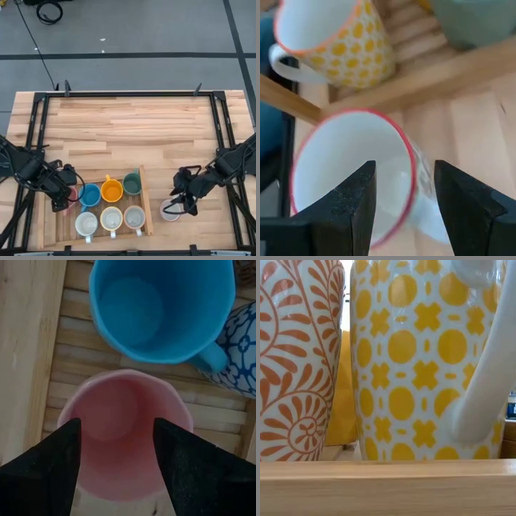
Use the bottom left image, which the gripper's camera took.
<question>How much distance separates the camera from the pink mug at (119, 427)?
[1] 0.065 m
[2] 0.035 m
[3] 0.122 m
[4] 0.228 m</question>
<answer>[4]</answer>
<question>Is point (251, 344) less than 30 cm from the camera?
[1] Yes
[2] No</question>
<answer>[1]</answer>
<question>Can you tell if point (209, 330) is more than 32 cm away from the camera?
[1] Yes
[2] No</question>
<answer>[2]</answer>
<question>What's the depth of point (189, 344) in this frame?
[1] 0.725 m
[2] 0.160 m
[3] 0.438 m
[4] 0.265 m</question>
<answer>[2]</answer>
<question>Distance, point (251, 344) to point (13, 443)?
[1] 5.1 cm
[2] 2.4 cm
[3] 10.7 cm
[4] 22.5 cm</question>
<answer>[4]</answer>
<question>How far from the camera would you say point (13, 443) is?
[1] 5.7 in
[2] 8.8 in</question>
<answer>[2]</answer>
